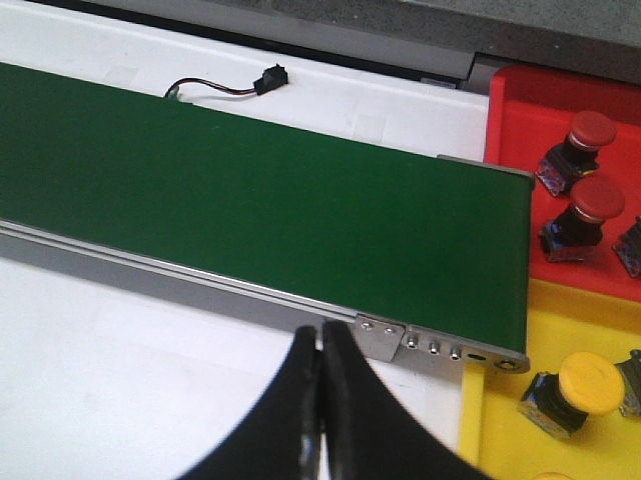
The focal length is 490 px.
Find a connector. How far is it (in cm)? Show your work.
Pixel: (274, 77)
Edges: (254, 87), (285, 72)
Size in the image = √((285 − 254)² + (87 − 72)²) = 34 px
True size ≈ 3.9 cm
Depth = focal length × true size / size in the image = 490 × 3.9 / 34 = 56.2 cm
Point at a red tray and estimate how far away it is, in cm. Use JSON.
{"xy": [535, 100], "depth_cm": 52.9}
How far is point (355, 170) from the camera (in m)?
0.39
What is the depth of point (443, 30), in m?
0.49
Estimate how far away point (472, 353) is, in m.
0.32
